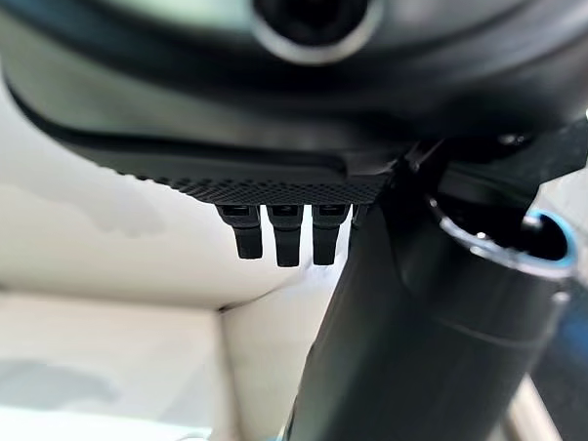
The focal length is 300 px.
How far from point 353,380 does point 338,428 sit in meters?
0.017

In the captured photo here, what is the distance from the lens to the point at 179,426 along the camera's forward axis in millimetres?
354

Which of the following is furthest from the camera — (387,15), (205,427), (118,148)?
(205,427)

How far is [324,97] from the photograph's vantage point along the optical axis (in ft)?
0.170

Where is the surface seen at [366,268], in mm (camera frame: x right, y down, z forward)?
(19, 12, 74)

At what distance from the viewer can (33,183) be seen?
249 mm

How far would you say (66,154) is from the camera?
0.824ft

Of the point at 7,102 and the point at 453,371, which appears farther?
the point at 7,102

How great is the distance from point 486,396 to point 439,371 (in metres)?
0.012

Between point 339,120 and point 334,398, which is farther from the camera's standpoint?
point 334,398

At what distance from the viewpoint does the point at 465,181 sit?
62 mm

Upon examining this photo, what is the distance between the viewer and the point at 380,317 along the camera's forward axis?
2.74 inches

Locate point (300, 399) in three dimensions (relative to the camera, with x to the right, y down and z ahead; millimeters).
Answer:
(2, 60, 97)

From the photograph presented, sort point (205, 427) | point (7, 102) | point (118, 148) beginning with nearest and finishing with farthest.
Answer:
point (118, 148), point (7, 102), point (205, 427)

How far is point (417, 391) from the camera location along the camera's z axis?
6.5cm

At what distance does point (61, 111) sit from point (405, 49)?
2.53 inches

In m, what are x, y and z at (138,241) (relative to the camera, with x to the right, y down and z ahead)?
(-0.174, 0.024, 0.342)

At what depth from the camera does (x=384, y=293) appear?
0.225ft

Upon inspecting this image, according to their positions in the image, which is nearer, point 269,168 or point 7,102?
point 269,168

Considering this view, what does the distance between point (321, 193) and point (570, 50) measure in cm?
6.0

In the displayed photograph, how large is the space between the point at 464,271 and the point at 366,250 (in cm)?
2.4

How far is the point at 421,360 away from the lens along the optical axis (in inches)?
2.52

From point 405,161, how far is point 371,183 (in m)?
0.016
